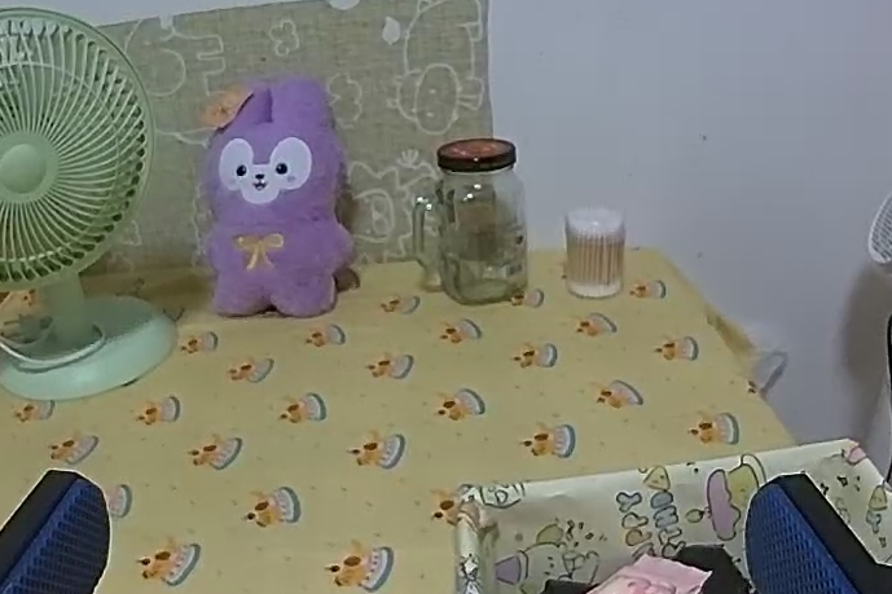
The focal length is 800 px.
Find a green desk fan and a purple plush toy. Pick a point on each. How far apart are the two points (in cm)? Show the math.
Green desk fan: at (17, 126), depth: about 50.4 cm
Purple plush toy: at (276, 161), depth: about 72.0 cm
Offset across the image: about 15.0 cm
Depth offset = 72.0 - 50.4 = 21.6 cm
Straight-line distance = sqrt(offset across the image^2 + depth offset^2) = sqrt(15.0^2 + 21.6^2) = 26.3 cm
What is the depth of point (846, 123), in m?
0.797
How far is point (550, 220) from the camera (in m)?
0.832
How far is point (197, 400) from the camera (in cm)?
60.7
